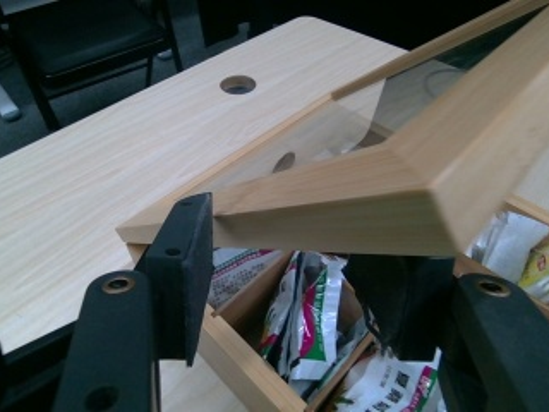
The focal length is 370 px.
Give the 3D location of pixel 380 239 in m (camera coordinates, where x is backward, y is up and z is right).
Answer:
(-0.071, -0.006, 0.020)

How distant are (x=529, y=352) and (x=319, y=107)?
30.1 cm

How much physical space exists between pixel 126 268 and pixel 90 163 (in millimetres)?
151

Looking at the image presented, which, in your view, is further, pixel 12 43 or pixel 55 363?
pixel 12 43

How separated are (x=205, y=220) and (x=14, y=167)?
0.40 meters

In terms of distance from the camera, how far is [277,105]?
18.81 inches

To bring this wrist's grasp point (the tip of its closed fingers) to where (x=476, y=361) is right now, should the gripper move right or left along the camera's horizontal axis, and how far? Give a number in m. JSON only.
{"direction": "right", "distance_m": 0.031}

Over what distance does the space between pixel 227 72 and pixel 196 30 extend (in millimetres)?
1660

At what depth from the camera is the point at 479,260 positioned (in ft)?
0.86

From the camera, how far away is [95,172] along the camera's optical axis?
0.39 meters

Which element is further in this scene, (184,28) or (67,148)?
(184,28)

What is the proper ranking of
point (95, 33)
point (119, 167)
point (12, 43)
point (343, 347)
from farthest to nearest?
point (95, 33) → point (12, 43) → point (119, 167) → point (343, 347)

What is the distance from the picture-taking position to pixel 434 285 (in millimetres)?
77

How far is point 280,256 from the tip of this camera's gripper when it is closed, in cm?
12.6

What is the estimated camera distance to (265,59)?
1.828 ft

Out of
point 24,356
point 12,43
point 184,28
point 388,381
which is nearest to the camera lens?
point 24,356

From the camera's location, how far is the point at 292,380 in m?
0.19

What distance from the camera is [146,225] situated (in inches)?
8.44

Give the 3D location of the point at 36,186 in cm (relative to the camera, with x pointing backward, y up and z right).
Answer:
(-37.3, 2.1, -24.8)

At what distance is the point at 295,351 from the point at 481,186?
6.36 inches

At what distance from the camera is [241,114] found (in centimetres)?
46.5

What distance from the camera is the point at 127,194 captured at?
1.210 ft

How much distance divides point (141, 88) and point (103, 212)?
55.46 inches

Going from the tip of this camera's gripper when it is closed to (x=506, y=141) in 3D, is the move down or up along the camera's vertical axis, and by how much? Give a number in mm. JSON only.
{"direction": "up", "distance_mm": 19}

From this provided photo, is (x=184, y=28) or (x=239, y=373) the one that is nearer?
(x=239, y=373)

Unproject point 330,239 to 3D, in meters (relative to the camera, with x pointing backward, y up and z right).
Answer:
(-0.082, -0.007, 0.012)

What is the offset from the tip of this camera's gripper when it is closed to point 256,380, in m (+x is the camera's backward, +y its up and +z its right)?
(-0.074, -0.081, -0.012)
